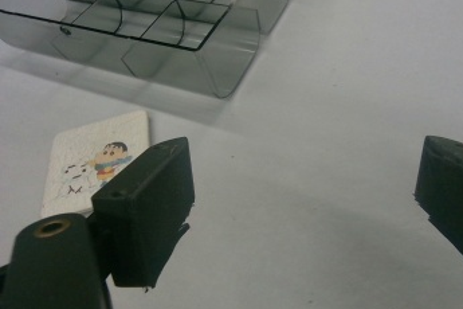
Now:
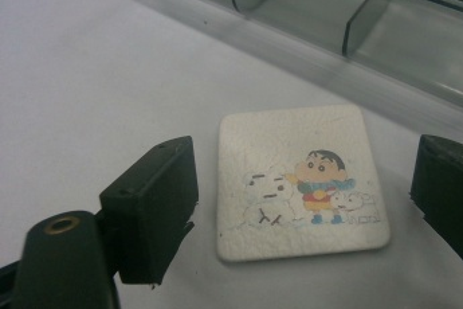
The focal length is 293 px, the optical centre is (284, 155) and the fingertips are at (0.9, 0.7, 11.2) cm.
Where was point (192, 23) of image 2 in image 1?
[47, 76]
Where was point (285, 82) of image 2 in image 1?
[106, 104]
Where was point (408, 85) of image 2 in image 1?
[187, 89]
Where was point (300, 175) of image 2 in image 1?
[98, 160]
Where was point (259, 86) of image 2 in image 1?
[88, 110]
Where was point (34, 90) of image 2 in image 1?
out of view
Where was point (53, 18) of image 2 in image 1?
out of view
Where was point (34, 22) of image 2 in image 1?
out of view
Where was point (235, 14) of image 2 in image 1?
[78, 64]
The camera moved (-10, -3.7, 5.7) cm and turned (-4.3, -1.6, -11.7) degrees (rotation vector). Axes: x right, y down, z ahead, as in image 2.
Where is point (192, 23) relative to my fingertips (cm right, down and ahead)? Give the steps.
Same point in image 1: (47, 76)
Lens distortion: small
Without the rotation = (47, 76) rotated by (4.3, 1.6, 11.7) degrees = (77, 7)
Parallax in x = 77 - 192 = -115 px
Pixels from centre = 77 - 284 = -207 px
Depth = (focal length · move right - pixels from centre · move ahead) / parallax = (293 · (-10) - (-207) · 5.7) / (-115) = (-2930 - (-1179.9)) / (-115) = -1750.1 / (-115) = 15.2 cm
Right of the camera = (x - centre x) · depth / focal length = (192 - 284) · 15.2 / 293 = -4.8 cm
Down from the camera = (y - centre y) · depth / focal length = (23 - 155) · 15.2 / 293 = -6.8 cm
From the fingertips = (right, down, depth) - fingertips = (-4.8, -6.8, 15.2) - (0.9, 0.7, 11.2) = (-5.7, -7.5, 4.0) cm
Between the fingers? no
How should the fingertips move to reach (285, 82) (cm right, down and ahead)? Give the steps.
Same point in image 1: (106, 104)
Lens distortion: small
Without the rotation = (106, 104) rotated by (4.3, 1.6, 11.7) degrees = (130, 47)
Parallax in x = 130 - 285 = -155 px
Pixels from centre = 130 - 284 = -154 px
Depth = (focal length · move right - pixels from centre · move ahead) / parallax = (293 · (-10) - (-154) · 5.7) / (-155) = (-2930 - (-877.8)) / (-155) = -2052.2 / (-155) = 13.2 cm
Right of the camera = (x - centre x) · depth / focal length = (285 - 284) · 13.2 / 293 = 0.0 cm
Down from the camera = (y - centre y) · depth / focal length = (82 - 155) · 13.2 / 293 = -3.3 cm
From the fingertips = (right, down, depth) - fingertips = (0.0, -3.3, 13.2) - (0.9, 0.7, 11.2) = (-0.9, -4.0, 2.0) cm
Between the fingers? no
